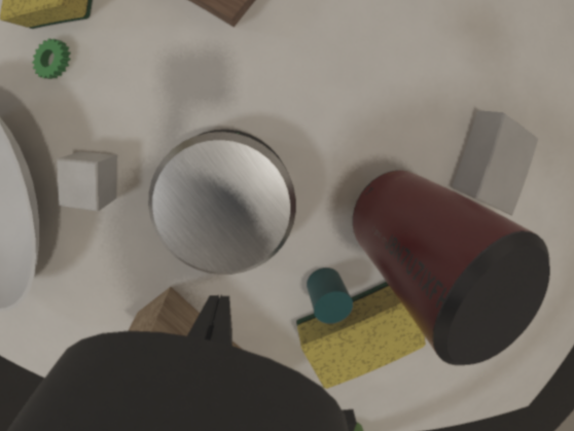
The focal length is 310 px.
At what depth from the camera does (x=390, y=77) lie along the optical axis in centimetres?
18.4

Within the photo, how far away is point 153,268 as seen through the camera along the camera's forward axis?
0.694ft

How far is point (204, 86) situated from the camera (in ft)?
0.572

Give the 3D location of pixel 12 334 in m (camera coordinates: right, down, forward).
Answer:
(-0.294, 0.136, 0.224)

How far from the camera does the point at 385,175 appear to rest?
0.197 meters

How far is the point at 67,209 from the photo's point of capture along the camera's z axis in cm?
18.9

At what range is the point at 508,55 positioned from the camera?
0.183m

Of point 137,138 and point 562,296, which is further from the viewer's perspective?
point 562,296

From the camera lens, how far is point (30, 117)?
16.3 cm

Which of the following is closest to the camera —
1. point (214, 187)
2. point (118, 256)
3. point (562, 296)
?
point (214, 187)

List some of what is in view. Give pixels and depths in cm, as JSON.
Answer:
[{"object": "can", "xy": [222, 202], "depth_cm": 16.4}, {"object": "sponge", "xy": [360, 337], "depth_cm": 20.9}, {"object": "gear", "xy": [44, 59], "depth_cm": 14.7}, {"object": "cube", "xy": [86, 180], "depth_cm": 15.5}, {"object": "cylinder", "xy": [328, 295], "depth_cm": 19.4}]

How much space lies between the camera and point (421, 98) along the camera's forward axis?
190mm

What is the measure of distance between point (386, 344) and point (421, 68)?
20.1 centimetres

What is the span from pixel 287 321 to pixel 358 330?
5.9 centimetres

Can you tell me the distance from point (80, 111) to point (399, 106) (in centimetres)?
21.7

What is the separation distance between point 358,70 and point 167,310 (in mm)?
204

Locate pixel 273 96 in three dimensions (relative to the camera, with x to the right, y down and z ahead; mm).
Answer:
(-8, -74, 181)
